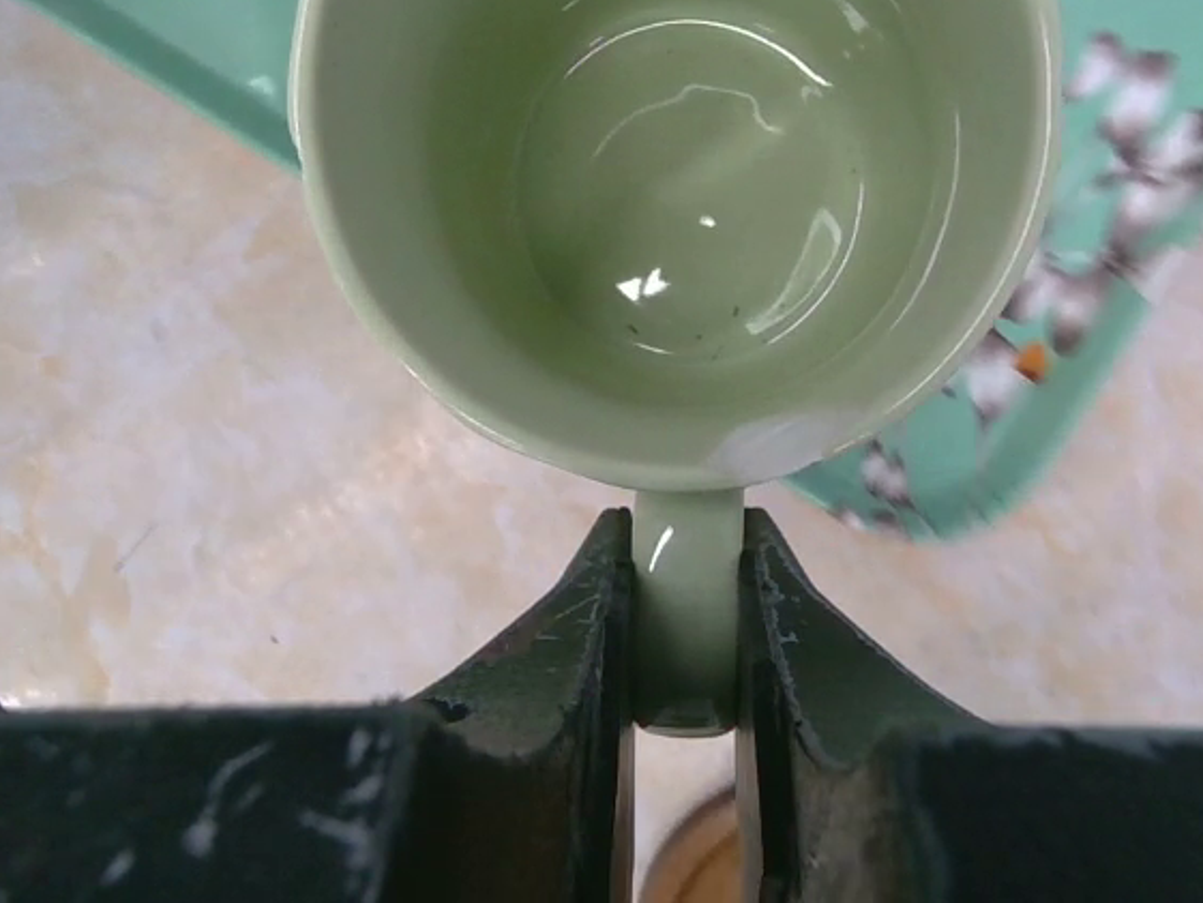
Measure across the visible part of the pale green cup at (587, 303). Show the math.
Physical span ≈ 7.4 cm
Edge pixels: (352, 303), (1000, 303)
Span in pixels = 1000 - 352 = 648 px
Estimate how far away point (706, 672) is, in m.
0.11
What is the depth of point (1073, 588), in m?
0.30
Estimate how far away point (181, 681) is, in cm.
28.0
